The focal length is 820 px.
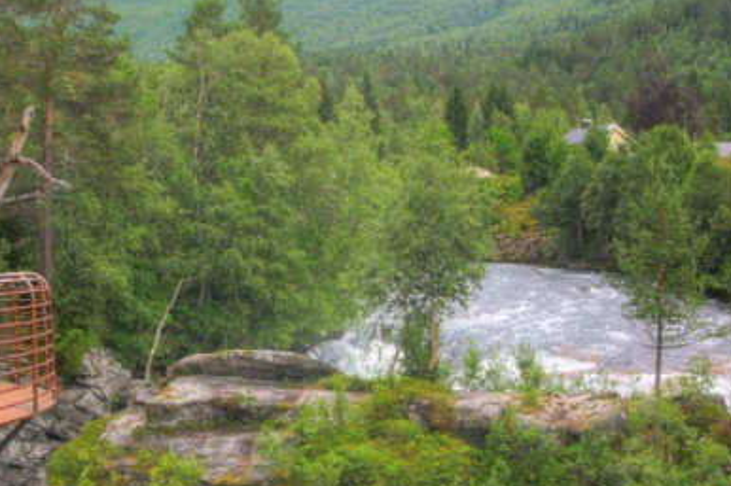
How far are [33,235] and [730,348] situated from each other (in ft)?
95.0

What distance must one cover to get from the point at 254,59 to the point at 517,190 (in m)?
48.8

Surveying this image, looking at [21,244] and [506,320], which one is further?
[506,320]

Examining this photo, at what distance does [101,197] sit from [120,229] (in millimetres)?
1232

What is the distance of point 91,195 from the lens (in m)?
24.8

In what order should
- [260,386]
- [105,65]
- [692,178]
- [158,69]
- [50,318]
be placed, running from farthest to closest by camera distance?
[692,178] → [158,69] → [105,65] → [260,386] → [50,318]

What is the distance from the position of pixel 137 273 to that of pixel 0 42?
9375 millimetres

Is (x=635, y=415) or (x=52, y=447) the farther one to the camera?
(x=52, y=447)

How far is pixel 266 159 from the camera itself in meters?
31.2

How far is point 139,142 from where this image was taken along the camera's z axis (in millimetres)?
27341

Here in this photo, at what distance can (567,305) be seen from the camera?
149 ft

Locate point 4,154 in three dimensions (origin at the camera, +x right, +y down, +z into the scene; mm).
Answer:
(-10221, -2519, 22254)

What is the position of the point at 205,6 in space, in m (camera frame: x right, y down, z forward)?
(-9.12, -13.49, 45.15)

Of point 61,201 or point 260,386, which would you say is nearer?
point 260,386

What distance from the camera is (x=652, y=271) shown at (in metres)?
26.6

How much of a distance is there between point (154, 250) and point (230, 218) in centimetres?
297

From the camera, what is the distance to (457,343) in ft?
117

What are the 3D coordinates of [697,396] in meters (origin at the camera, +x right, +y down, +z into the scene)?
(6.98, 3.21, 18.10)

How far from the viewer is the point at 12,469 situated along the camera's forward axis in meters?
20.2

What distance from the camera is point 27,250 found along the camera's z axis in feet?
82.7

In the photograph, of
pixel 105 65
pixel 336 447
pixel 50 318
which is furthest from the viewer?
pixel 105 65

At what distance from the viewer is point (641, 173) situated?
5385 cm

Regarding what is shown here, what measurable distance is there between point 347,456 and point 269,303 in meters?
15.1
